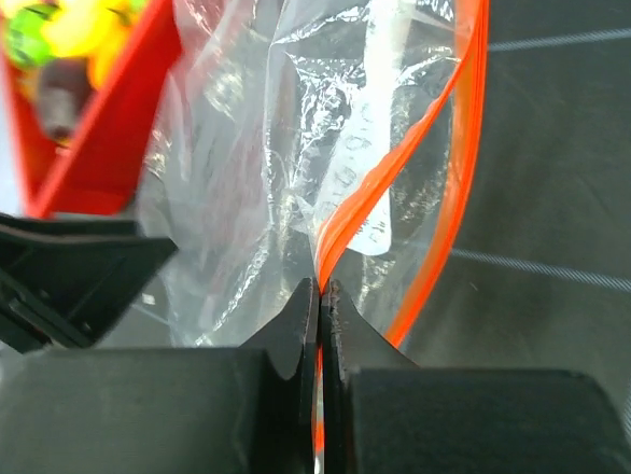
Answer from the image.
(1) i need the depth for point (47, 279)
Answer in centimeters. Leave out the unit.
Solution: 22.3
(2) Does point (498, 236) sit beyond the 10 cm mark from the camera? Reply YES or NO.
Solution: YES
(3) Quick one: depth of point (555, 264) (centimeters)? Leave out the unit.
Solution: 18.6
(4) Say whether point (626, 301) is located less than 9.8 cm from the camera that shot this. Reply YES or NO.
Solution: NO
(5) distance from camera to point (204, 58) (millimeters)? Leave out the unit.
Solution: 286
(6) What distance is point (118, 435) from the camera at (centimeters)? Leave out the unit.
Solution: 3.1
